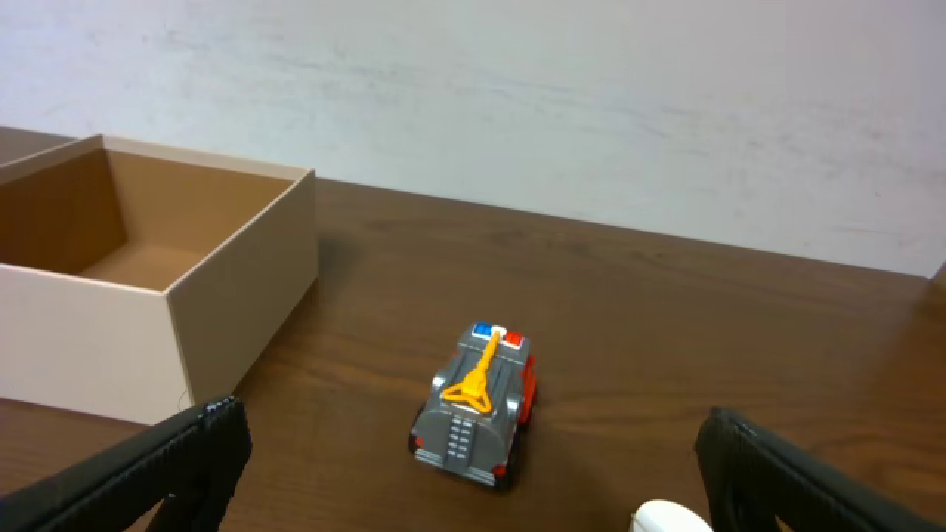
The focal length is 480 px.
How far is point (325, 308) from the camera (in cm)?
39.7
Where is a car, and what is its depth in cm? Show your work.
Position in the image: (475, 414)
Edges: (456, 473), (508, 331)
Size in the image = sqrt((508 - 456)^2 + (473 - 331)^2) = 151 px
Real size ≈ 8.2 cm
Distance = focal length * real size / size in the image = 480 * 8.2 / 151 = 26.1 cm
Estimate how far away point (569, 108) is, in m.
0.538
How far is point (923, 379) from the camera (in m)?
0.414
